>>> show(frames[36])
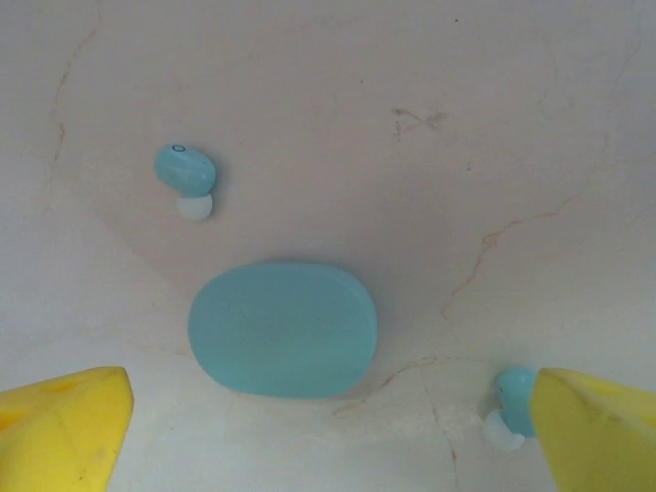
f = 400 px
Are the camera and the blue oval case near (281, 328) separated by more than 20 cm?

nope

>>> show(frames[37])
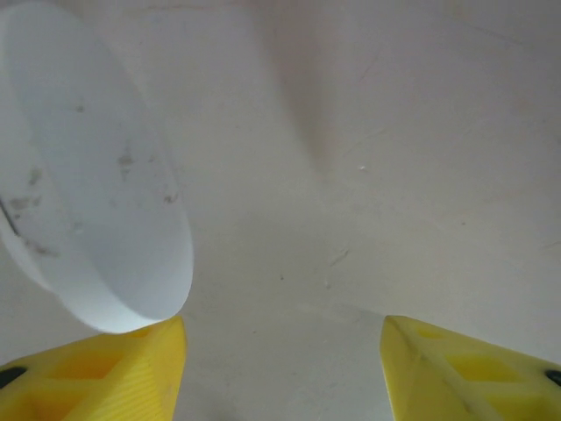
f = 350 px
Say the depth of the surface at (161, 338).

roughly 7.9 cm

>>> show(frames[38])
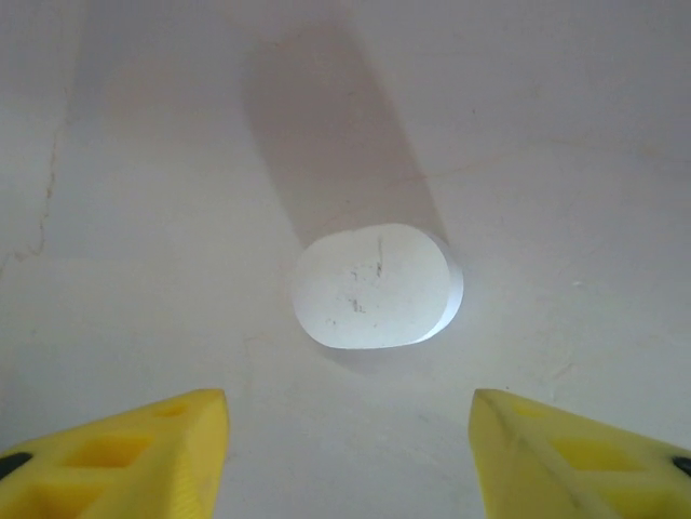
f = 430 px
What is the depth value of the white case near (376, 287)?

roughly 14.2 cm

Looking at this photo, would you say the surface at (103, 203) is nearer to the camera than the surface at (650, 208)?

nope

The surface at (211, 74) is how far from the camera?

roughly 21.9 cm

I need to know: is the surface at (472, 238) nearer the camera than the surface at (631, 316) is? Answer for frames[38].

nope

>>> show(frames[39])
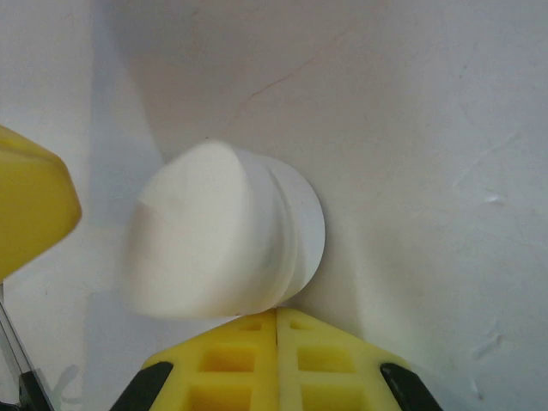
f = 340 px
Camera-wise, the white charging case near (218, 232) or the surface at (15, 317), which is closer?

the white charging case near (218, 232)

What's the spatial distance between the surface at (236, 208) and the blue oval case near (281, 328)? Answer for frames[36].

roughly 5.0 cm

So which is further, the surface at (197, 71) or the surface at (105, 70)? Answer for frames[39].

the surface at (105, 70)

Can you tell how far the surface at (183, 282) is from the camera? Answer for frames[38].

roughly 22.1 cm

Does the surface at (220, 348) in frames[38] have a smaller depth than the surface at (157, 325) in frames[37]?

nope

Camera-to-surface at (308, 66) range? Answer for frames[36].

roughly 13.6 cm

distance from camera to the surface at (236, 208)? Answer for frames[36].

roughly 14.6 cm

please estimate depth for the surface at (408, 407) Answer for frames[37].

roughly 7.6 cm

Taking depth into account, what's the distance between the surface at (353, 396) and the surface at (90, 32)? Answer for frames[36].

roughly 16.7 cm

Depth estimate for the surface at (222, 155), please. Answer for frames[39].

roughly 7.4 cm

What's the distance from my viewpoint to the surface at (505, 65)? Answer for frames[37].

roughly 8.6 cm

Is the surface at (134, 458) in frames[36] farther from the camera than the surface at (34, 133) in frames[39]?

nope

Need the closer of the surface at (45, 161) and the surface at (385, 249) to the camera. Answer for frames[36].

the surface at (385, 249)

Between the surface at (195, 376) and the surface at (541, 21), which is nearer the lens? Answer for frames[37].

the surface at (541, 21)

